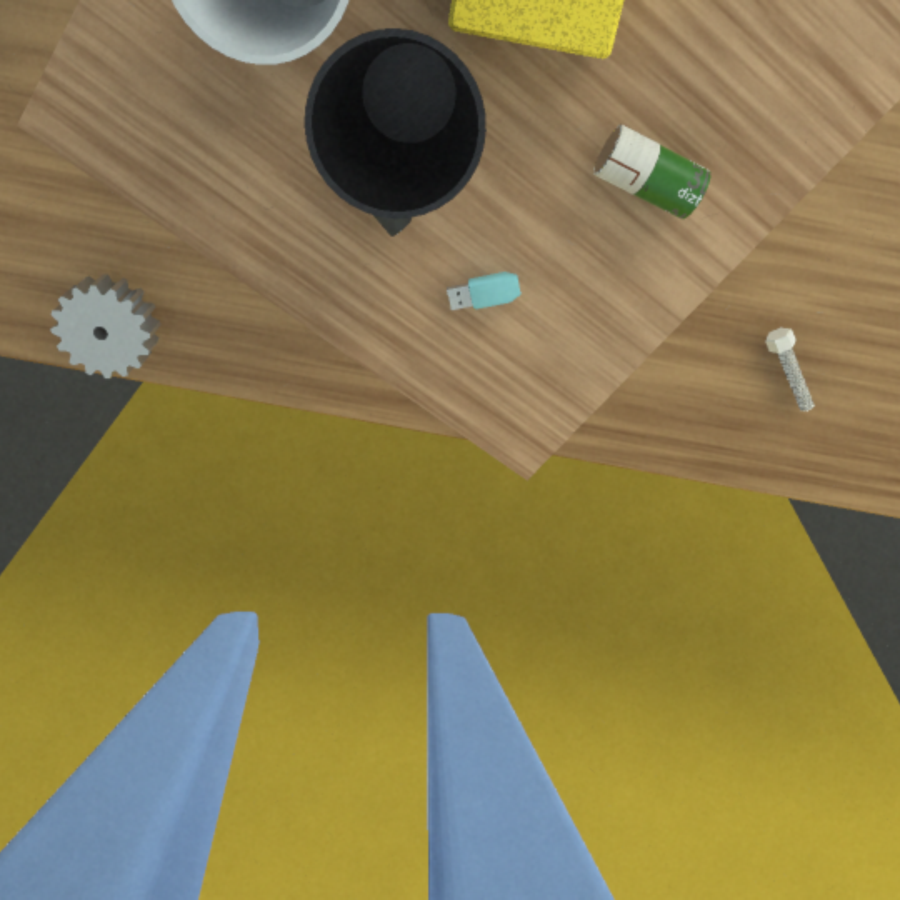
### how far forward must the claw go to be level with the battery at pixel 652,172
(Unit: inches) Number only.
13.6

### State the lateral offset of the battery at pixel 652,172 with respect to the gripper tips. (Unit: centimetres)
right by 12.0

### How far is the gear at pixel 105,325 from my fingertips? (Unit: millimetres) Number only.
415

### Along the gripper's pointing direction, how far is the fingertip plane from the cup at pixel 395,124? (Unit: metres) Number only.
0.371

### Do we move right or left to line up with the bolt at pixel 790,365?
right

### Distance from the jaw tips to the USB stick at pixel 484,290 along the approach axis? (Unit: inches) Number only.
14.7

